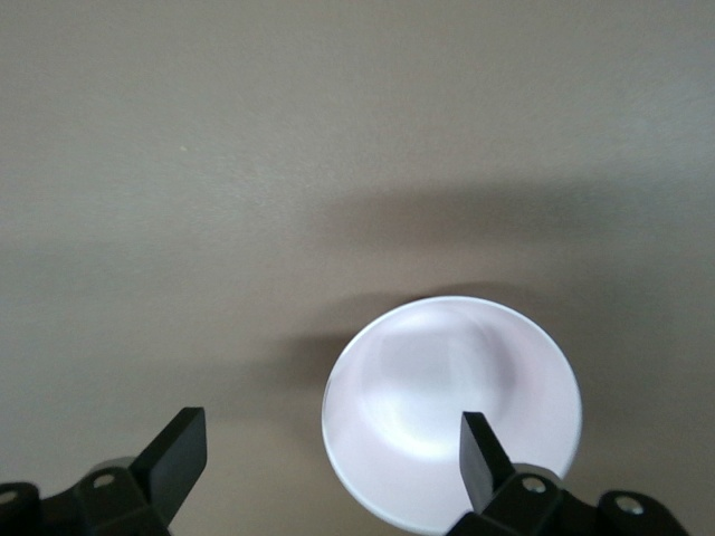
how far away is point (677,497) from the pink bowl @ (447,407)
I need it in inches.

5.7

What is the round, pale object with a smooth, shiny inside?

A white bowl

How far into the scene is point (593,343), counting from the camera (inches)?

9.3

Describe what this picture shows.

A white bowl sits on a plain greyish-beige surface, with the two black fingers of a gripper reaching in from the bottom edge.

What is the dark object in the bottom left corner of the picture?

A black gripper finger

